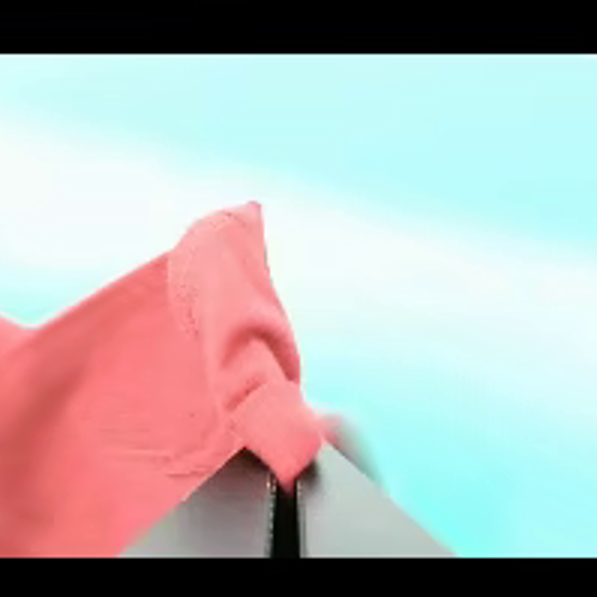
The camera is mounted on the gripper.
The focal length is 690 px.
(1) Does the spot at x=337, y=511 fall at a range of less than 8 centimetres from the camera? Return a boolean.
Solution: False
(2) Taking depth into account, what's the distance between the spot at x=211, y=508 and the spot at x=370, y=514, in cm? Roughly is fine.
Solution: 3 centimetres.
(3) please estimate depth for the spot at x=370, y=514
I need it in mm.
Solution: 120 millimetres.
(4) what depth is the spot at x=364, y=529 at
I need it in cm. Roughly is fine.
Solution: 12 centimetres.
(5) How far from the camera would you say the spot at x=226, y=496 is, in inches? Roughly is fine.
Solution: 5 inches.
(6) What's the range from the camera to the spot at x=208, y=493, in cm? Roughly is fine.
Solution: 12 centimetres.
